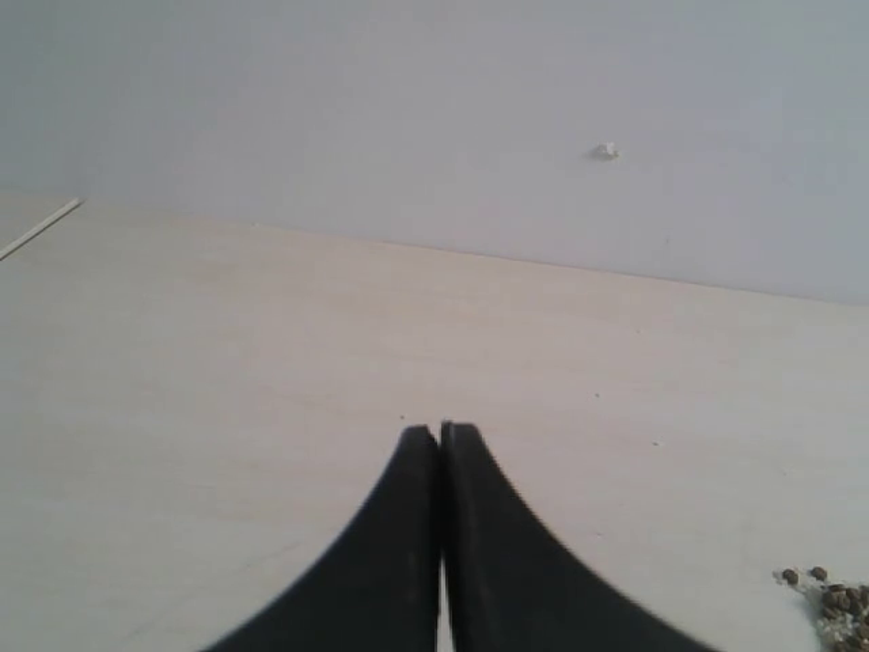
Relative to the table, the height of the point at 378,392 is 0.0 cm.
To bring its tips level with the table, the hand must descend 20.4 cm.
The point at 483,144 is 12.0 cm above the table.
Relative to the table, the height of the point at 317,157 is 8.3 cm.
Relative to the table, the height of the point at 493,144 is 12.1 cm.
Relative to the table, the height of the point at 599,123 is 15.4 cm.
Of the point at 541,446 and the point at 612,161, the point at 612,161 is higher.
